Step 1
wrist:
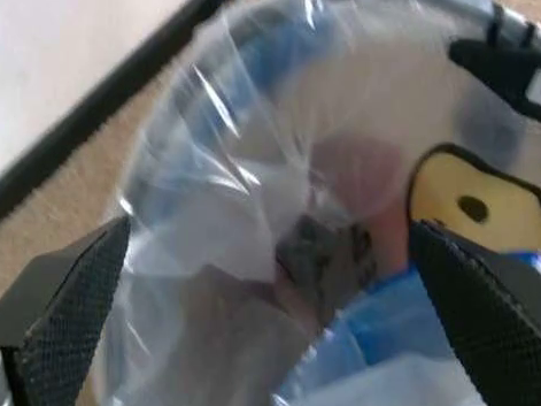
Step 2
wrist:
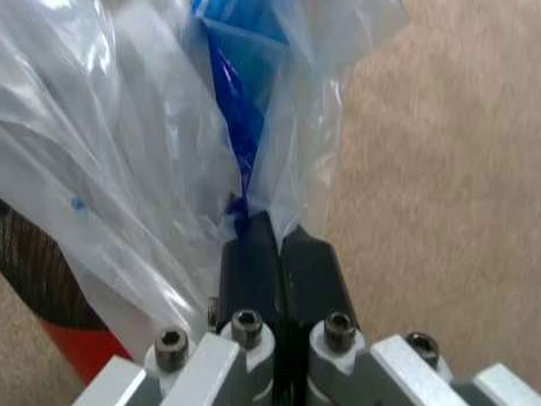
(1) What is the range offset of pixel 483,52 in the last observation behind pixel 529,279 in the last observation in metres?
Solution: 0.265 m
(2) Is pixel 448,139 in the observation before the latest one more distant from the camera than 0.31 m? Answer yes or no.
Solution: no
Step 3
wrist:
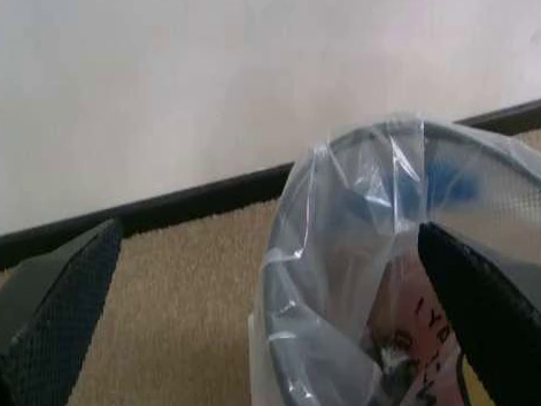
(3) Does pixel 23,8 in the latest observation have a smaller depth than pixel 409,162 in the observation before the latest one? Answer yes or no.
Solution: yes
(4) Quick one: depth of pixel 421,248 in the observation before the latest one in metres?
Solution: 0.472 m
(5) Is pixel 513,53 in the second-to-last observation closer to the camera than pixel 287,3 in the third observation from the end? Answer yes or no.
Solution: no
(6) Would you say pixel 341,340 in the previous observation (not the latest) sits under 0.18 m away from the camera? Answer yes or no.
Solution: yes
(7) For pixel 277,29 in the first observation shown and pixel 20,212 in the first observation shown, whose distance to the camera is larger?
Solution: pixel 20,212 in the first observation shown
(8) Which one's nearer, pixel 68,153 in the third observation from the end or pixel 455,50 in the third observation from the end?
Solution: pixel 455,50 in the third observation from the end
